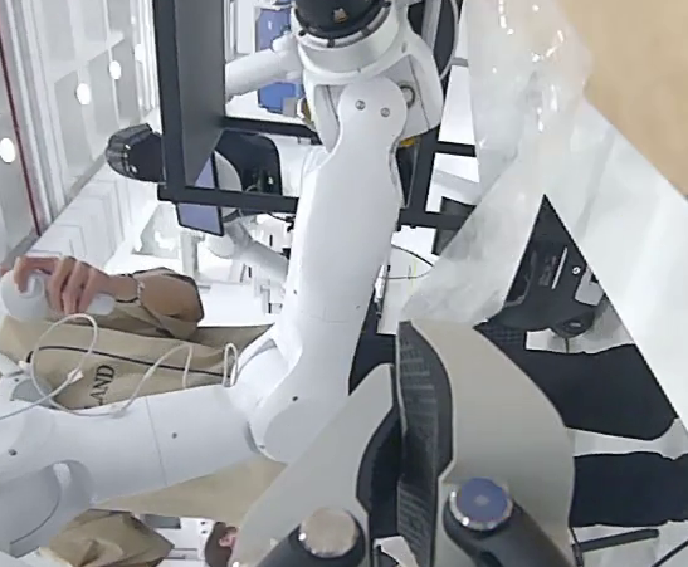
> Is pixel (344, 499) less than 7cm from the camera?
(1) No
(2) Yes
(1) No
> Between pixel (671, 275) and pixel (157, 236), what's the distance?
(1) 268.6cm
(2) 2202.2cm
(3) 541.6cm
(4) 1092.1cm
(3) 541.6cm
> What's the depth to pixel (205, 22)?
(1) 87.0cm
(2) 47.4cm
(1) 87.0cm
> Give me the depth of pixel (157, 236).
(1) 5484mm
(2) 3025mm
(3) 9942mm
(1) 5484mm
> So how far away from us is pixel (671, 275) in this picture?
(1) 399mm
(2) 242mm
(1) 399mm
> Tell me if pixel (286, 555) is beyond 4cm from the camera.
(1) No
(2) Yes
(2) Yes
